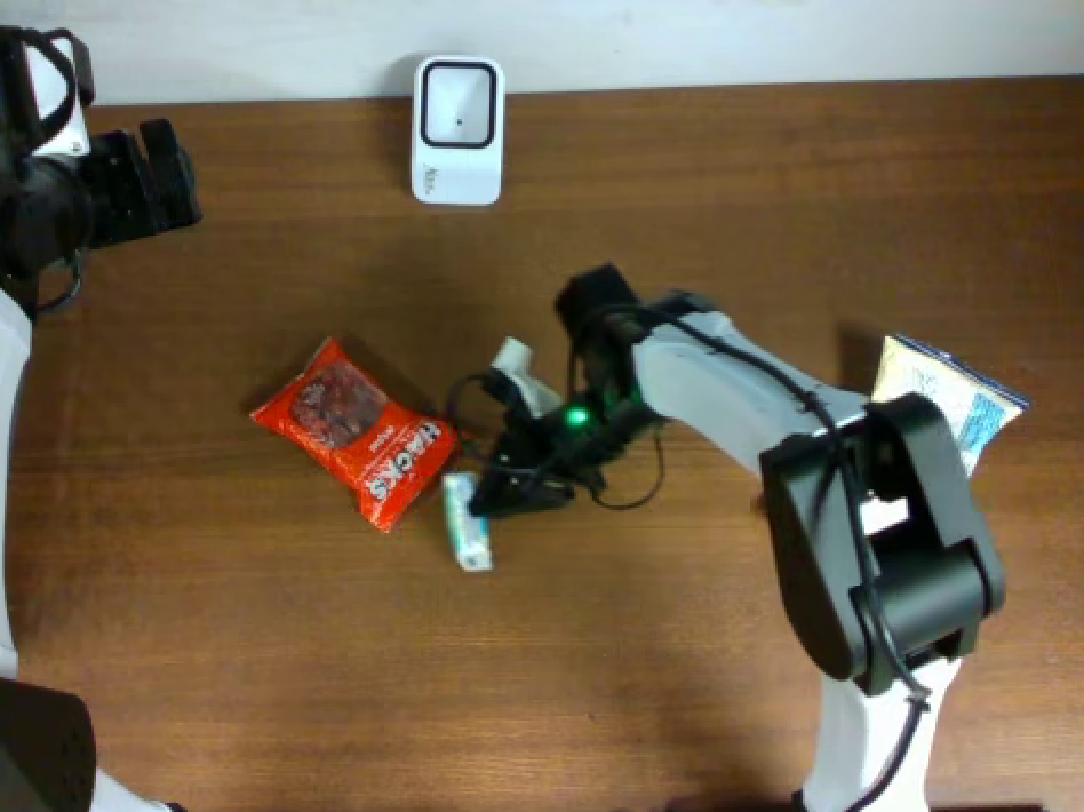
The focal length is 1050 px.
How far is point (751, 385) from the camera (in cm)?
59.0
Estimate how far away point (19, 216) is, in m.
0.492
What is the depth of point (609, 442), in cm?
78.9
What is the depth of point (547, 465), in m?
0.790
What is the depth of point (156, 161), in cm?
66.0
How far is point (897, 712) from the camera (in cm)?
56.1
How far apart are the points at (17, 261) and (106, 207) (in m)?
0.155
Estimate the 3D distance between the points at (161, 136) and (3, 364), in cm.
23.7
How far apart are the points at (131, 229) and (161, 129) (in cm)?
6.7
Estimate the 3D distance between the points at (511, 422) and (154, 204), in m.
0.307
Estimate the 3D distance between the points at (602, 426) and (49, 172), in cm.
42.2
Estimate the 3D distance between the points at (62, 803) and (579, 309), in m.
0.507
